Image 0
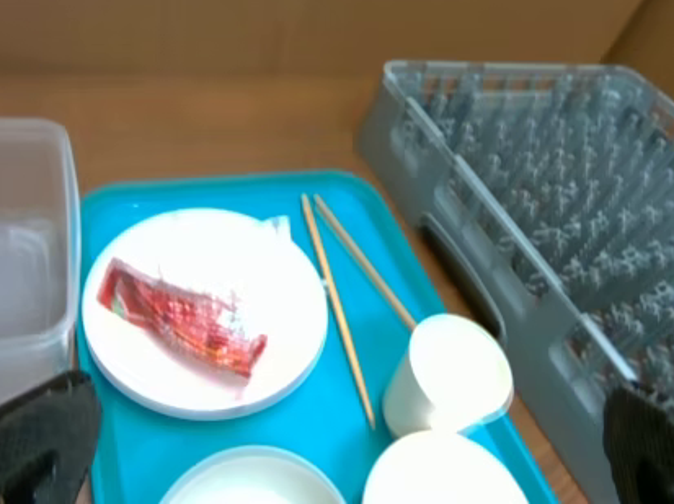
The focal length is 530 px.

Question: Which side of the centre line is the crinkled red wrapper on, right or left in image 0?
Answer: left

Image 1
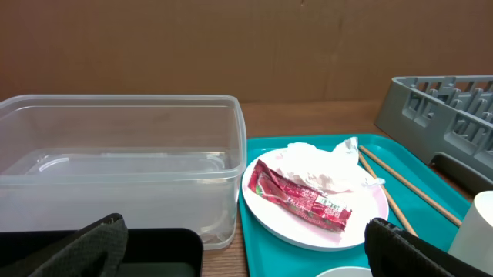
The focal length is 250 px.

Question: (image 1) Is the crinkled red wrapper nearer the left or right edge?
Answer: right

